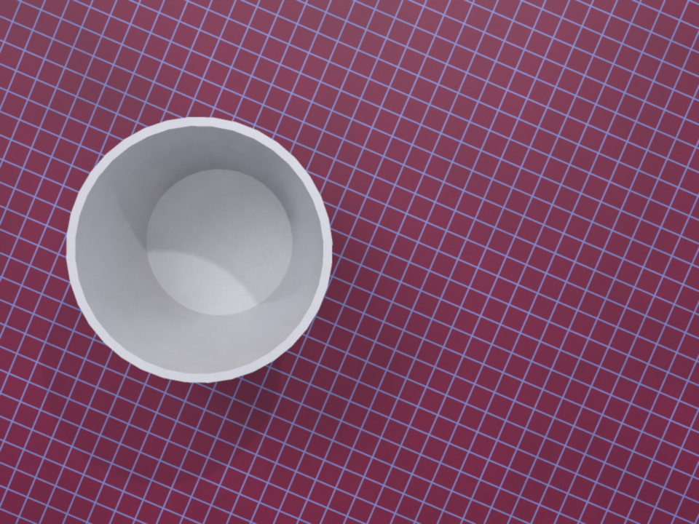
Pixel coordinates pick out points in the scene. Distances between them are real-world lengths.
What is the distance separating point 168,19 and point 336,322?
0.442ft

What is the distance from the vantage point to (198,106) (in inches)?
22.09

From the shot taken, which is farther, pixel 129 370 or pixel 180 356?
pixel 129 370

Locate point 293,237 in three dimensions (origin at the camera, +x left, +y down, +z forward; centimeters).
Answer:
(2.2, -0.9, 55.8)

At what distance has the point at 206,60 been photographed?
0.560m

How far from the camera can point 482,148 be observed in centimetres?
56.2

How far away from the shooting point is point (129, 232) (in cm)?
54.0

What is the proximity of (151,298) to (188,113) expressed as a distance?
0.075 meters

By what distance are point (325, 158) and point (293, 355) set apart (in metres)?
0.078

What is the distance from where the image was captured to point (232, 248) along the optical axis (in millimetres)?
560

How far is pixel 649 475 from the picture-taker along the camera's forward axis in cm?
56.8

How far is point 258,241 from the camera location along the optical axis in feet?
1.836

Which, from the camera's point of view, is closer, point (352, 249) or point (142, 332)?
point (142, 332)

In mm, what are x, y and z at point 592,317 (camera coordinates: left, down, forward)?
(-95, 22, 565)

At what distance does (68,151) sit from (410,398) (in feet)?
0.542

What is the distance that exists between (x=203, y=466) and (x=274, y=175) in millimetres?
125

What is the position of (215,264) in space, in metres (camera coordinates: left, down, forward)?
(0.052, 0.001, 0.560)

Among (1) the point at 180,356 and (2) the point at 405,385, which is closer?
(1) the point at 180,356

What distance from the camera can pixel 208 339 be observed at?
0.528 metres

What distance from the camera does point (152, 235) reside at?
560mm

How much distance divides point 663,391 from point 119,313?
0.216 metres
